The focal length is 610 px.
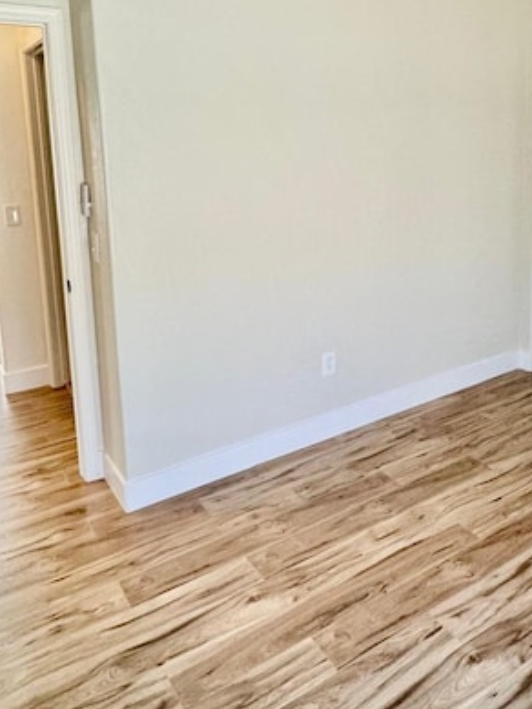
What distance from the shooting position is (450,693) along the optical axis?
1973 mm

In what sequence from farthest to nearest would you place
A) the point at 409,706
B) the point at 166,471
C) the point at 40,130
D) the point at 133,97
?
the point at 40,130, the point at 166,471, the point at 133,97, the point at 409,706

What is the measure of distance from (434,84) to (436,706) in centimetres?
274

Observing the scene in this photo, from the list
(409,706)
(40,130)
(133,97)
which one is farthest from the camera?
(40,130)

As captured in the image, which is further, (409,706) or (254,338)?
(254,338)

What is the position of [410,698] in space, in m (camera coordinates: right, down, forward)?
(0.44, 0.95, 1.98)

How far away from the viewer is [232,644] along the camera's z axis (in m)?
2.25

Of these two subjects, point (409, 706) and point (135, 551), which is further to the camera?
point (135, 551)

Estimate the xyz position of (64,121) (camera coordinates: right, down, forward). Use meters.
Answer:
(-0.86, -1.04, 2.65)

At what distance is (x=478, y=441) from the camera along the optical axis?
3.22 metres

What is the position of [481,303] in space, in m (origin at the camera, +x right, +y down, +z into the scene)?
(1.37, -0.34, 3.72)

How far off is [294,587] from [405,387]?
147 centimetres

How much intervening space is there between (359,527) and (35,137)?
114 inches

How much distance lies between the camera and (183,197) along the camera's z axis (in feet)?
8.64

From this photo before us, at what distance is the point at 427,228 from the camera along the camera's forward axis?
10.9 ft

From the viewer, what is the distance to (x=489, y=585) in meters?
2.33

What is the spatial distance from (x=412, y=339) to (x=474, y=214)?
33.7 inches

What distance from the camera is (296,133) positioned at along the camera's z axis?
109 inches

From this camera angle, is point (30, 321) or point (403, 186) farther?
point (30, 321)

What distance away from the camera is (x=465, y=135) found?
3.28 meters

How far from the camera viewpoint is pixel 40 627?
2.42 meters

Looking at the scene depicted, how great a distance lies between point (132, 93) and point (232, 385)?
1387 mm

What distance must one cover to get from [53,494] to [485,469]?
6.58 ft
